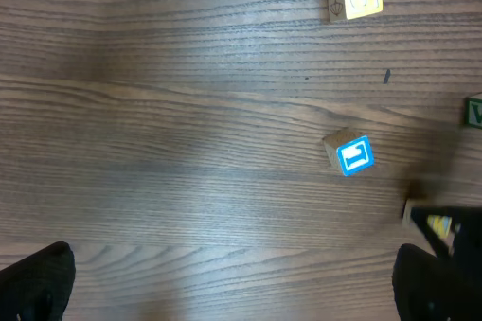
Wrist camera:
If you guide a person facing the camera toward the blue-framed end cube @ (355,154) by clock directions, with 12 straight ahead, is it closer to 3 o'clock or 9 o'clock?
9 o'clock.
Should an alarm that triggers when the blue-framed end cube @ (355,154) is right of the gripper in the camera view stay silent?
No.
From the camera's point of view, which way should the gripper move to reach the whitish block @ (355,0), left or right?
Right.
